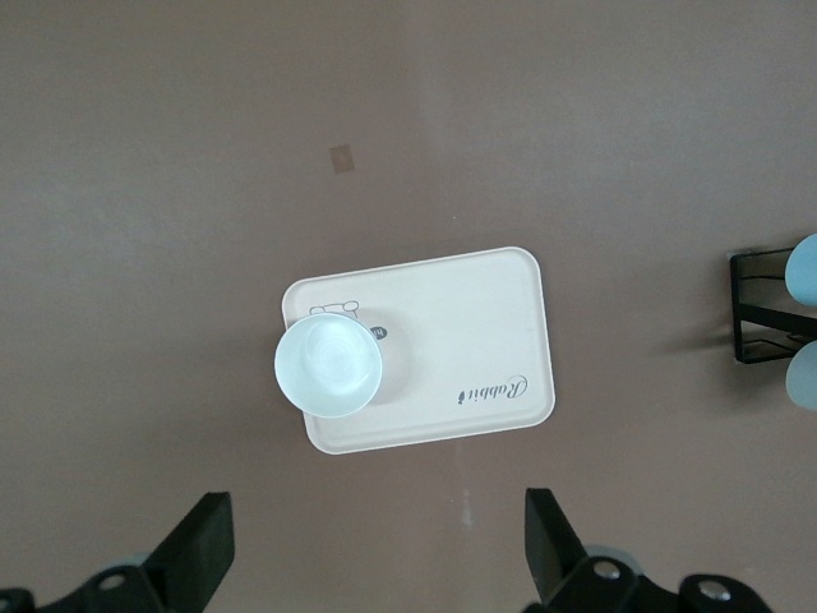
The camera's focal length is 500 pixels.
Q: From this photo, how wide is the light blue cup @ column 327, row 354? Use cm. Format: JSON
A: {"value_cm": 12}
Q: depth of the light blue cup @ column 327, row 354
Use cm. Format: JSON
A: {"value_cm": 58}
